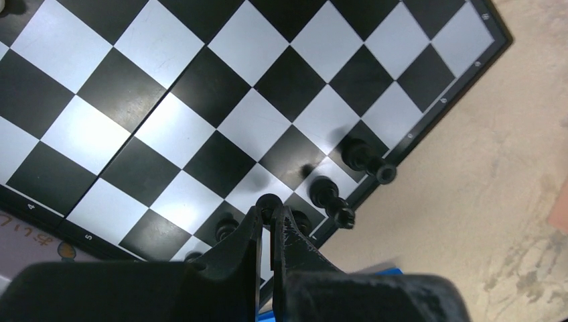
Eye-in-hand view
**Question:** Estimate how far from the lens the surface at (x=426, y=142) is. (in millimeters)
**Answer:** Depth: 217 mm.

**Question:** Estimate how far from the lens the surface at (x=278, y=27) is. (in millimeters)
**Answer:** Depth: 156 mm.

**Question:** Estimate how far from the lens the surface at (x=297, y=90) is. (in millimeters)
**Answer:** Depth: 168 mm.

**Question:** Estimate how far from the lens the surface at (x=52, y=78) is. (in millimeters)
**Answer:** Depth: 141 mm.

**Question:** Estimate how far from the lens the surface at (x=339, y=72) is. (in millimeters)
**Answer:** Depth: 170 mm.

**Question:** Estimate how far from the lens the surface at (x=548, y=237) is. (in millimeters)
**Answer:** Depth: 279 mm.

